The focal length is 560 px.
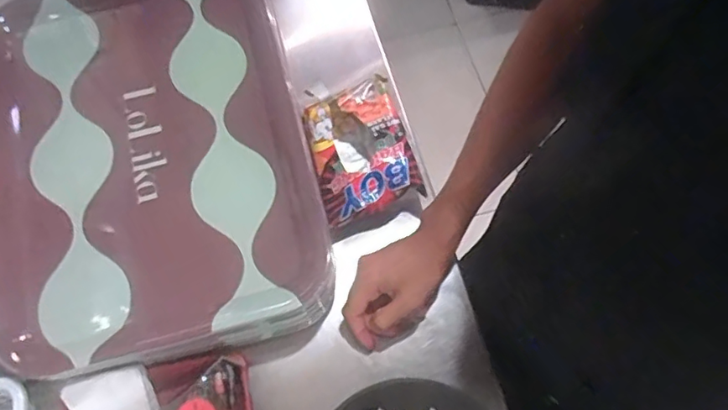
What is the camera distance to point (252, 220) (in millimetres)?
567

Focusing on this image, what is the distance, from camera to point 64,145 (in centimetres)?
58.4

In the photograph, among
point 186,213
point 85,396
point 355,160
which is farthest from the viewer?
point 355,160

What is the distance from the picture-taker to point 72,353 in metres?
0.50

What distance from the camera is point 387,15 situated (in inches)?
83.18

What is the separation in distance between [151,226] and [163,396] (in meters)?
0.17

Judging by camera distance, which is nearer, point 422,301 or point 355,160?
point 422,301

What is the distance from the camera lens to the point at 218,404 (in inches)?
20.60

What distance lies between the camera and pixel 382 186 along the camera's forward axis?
60.5cm

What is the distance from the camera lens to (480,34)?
6.051ft

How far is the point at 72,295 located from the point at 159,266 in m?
0.08

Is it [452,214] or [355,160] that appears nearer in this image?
[452,214]

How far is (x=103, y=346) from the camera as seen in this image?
50.7 centimetres

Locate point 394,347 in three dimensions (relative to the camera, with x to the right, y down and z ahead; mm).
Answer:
(31, 146, 580)

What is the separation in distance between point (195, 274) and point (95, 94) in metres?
0.24

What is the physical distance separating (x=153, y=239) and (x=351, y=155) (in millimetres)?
237

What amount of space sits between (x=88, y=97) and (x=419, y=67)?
4.572 feet

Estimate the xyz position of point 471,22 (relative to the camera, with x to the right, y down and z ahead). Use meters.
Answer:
(0.350, -0.592, 1.830)

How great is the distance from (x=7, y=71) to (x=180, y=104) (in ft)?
0.65

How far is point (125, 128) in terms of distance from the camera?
1.996ft

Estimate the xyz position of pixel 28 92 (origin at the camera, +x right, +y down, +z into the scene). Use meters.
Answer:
(-0.371, -0.124, 0.625)

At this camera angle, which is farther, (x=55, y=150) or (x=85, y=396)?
(x=55, y=150)

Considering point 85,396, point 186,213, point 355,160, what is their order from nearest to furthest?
point 85,396
point 186,213
point 355,160
